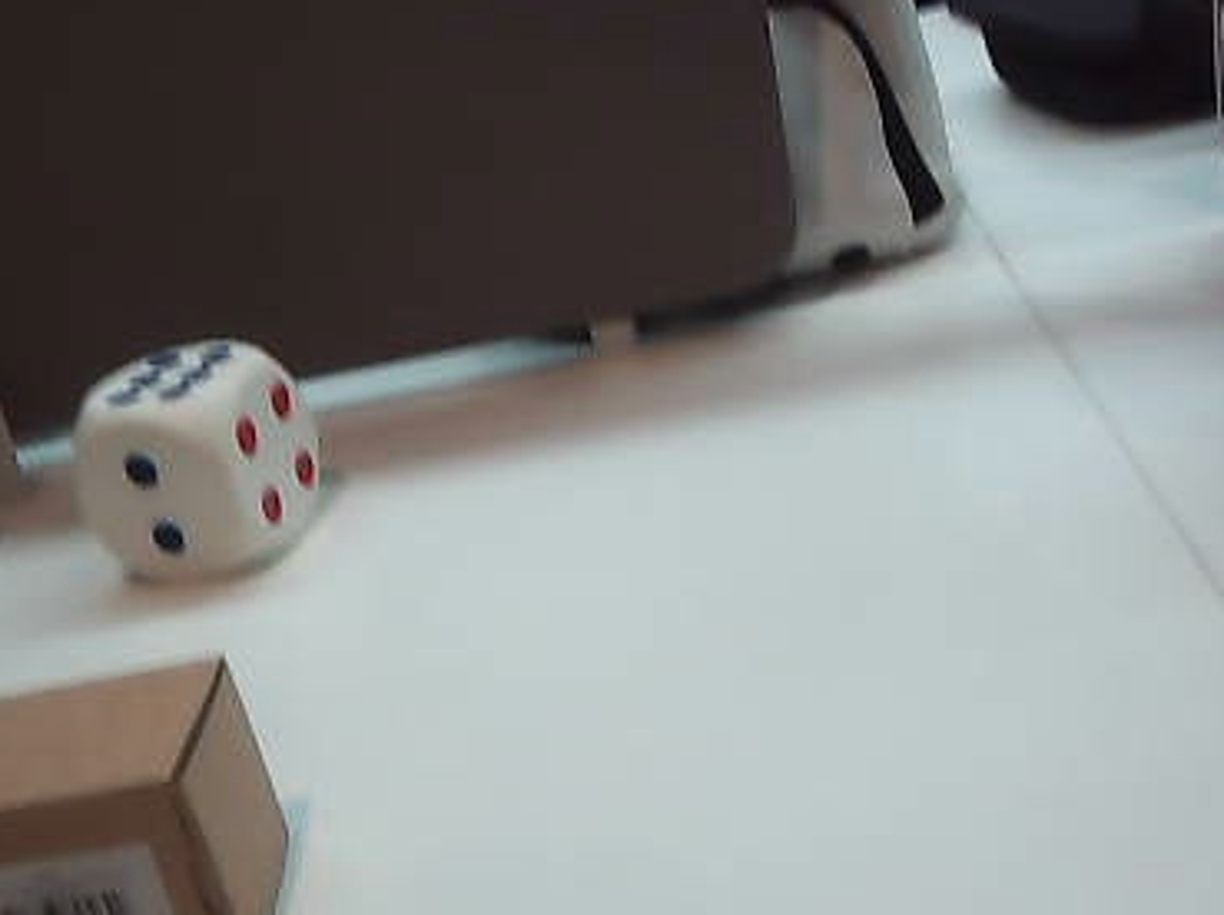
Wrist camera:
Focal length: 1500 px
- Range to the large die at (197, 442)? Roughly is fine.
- 25 in
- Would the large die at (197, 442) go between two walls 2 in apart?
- no
